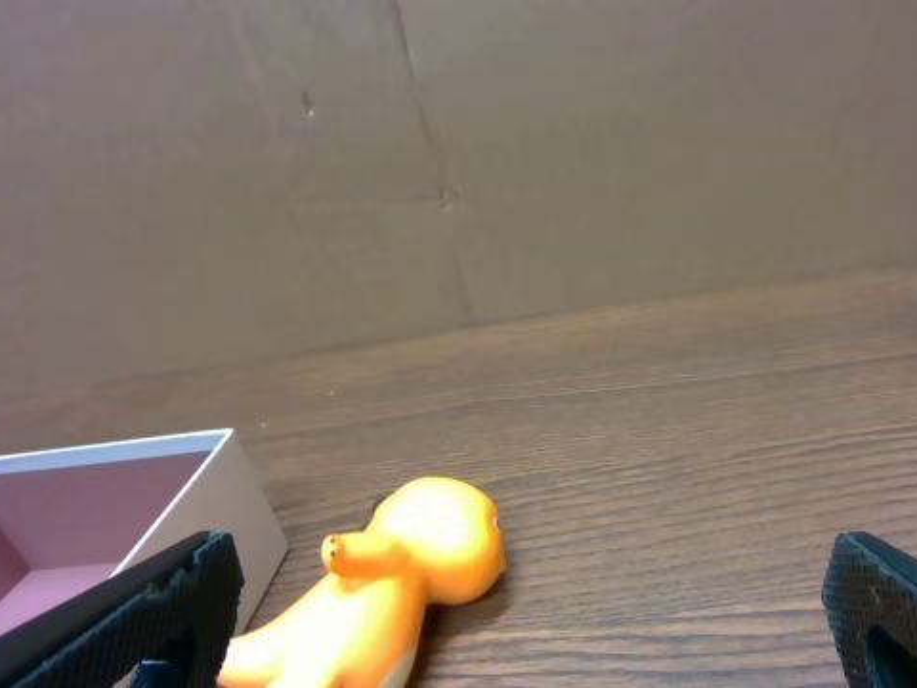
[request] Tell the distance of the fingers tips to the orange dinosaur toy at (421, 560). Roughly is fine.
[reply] 0.22 m
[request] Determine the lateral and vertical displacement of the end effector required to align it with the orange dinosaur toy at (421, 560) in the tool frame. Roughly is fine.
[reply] left by 0.05 m and down by 0.15 m
